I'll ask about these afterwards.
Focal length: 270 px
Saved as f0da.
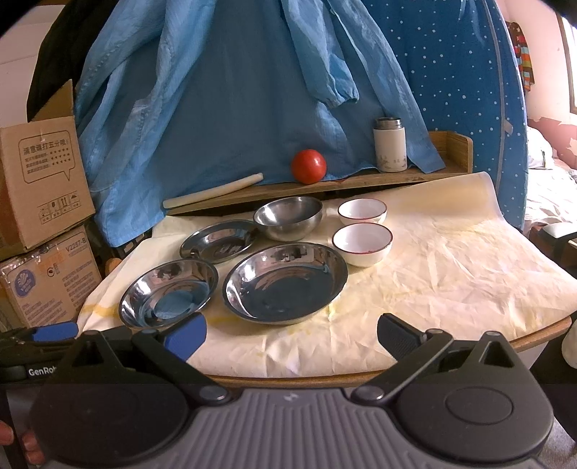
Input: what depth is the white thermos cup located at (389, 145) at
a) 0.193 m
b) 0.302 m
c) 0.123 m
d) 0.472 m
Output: d
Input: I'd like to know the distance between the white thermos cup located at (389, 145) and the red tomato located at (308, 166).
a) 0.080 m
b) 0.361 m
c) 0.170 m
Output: c
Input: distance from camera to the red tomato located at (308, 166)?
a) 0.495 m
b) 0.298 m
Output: a
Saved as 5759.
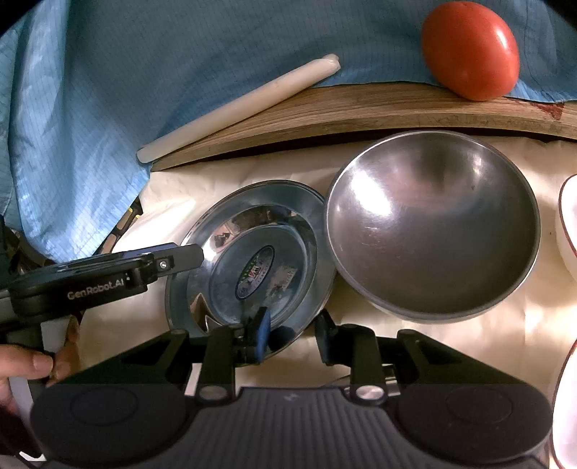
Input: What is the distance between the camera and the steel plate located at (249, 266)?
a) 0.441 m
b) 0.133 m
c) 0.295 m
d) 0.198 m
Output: d
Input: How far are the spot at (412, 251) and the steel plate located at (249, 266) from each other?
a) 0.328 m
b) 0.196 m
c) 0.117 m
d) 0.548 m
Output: c
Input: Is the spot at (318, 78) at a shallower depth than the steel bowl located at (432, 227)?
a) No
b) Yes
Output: a
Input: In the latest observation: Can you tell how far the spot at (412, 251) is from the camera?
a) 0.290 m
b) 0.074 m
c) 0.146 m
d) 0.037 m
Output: c
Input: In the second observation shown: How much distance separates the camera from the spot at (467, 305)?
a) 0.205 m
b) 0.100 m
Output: b
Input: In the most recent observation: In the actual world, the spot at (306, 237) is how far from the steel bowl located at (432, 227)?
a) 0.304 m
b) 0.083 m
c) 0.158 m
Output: b
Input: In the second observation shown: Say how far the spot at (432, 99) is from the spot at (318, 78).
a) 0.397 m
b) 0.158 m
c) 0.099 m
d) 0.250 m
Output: c
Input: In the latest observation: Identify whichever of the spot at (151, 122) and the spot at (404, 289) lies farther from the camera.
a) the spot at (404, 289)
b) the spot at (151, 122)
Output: b
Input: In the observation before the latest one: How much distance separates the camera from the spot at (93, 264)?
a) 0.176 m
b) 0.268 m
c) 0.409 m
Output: c
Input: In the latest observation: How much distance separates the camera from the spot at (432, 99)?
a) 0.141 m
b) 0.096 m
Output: a
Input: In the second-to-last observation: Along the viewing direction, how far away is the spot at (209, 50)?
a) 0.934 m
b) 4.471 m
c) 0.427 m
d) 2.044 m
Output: c
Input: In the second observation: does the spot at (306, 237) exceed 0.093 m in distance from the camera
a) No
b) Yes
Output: b
